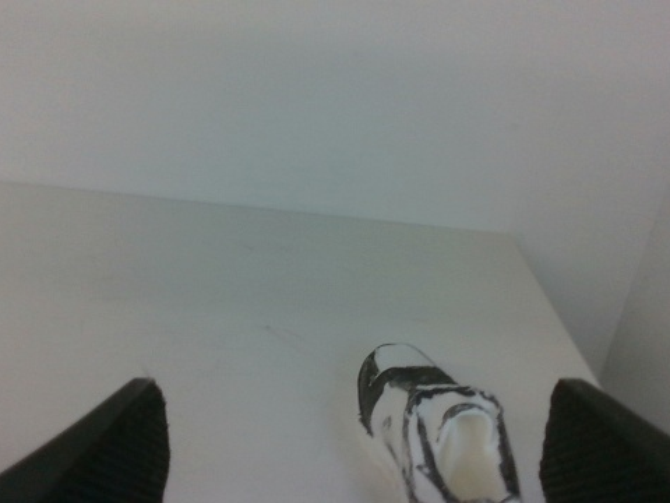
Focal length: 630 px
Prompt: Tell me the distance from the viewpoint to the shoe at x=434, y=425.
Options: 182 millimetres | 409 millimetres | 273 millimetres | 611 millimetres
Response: 273 millimetres

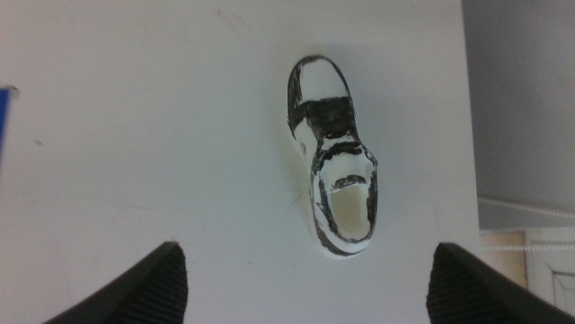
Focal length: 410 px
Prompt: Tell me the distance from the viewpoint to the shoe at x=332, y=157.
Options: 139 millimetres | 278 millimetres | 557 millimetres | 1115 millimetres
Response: 278 millimetres

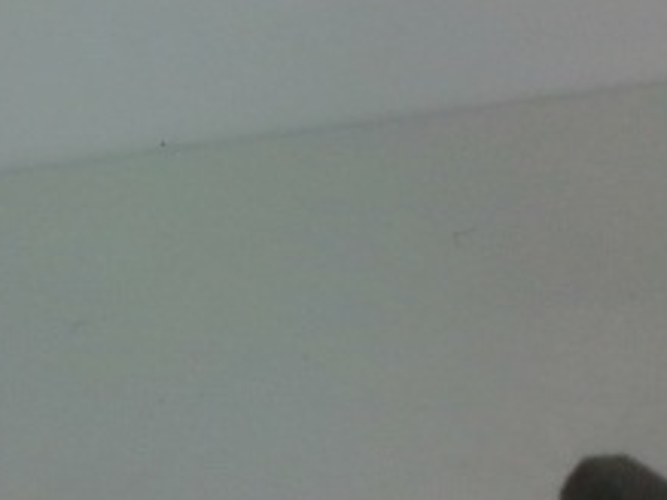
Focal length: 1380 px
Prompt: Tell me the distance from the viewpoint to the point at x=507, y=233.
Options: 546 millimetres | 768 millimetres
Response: 546 millimetres

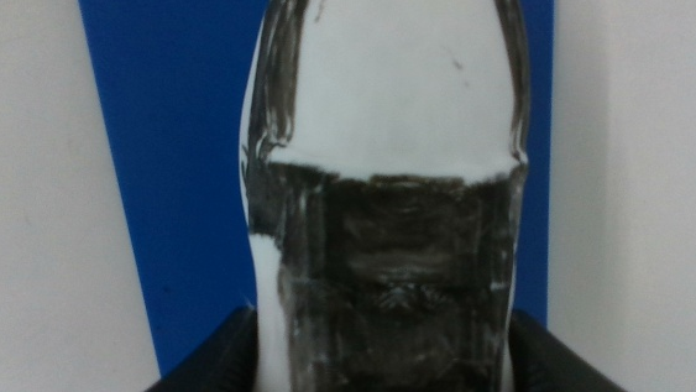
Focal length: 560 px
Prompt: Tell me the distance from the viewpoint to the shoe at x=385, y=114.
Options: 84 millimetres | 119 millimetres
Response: 84 millimetres

